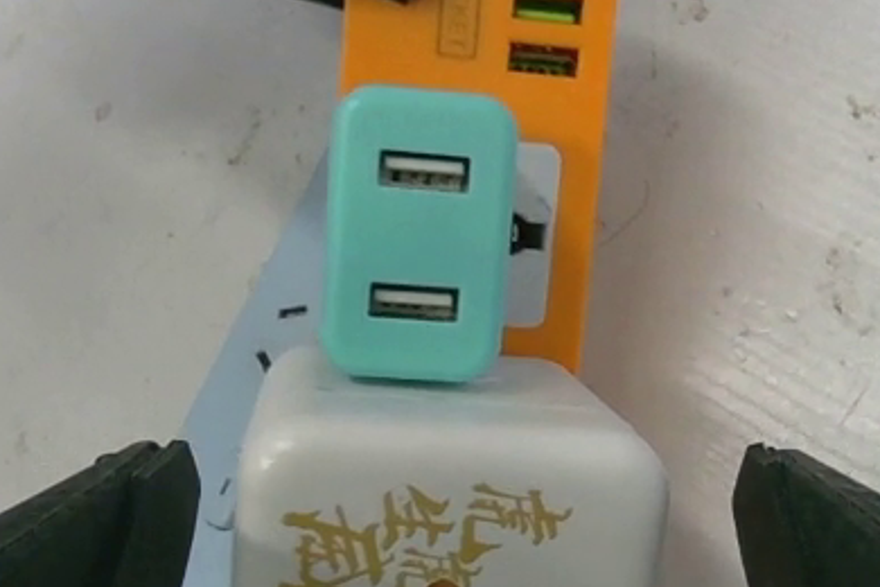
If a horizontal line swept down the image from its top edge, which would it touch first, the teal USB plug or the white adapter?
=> the teal USB plug
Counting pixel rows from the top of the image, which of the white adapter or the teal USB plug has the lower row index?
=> the teal USB plug
